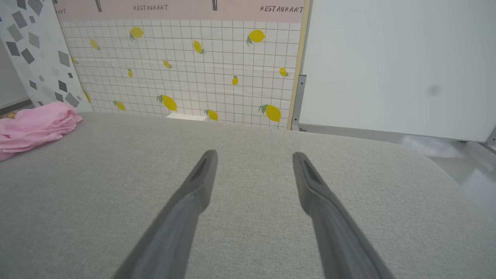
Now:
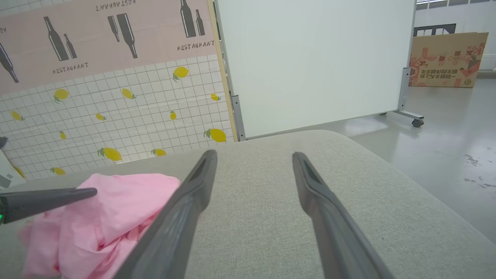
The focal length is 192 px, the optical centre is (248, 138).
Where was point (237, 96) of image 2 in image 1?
[304, 76]
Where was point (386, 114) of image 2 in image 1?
[467, 142]
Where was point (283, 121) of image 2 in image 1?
[346, 116]
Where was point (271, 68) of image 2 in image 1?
[355, 54]
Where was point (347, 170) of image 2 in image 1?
[448, 214]
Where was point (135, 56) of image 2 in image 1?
[215, 8]
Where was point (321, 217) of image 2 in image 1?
on the gripper
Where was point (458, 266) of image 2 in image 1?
out of view
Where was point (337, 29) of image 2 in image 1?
[453, 26]
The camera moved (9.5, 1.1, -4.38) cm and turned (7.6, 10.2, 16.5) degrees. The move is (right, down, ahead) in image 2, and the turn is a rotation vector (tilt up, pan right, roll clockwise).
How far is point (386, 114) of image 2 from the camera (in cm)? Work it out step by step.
Match in image 1: (467, 142)
Lens distortion: too large to triangulate
Depth by eye ~ 139.3 cm
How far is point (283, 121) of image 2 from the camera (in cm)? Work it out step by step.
Match in image 1: (346, 116)
Lens distortion: small
Without the rotation = (346, 116) rotated by (-7.6, -10.2, -16.5) degrees = (300, 122)
Disparity in x = 300 - 283 = 17 px
Pixels from centre = 300 - 248 = 52 px
Depth = (focal length * move right - pixels from centre * move ahead) / disparity = (192 * 9.5 - 52 * (-4.38)) / 17 = (1824 - (-227.76)) / 17 = 2051.76 / 17 = 120.7 cm
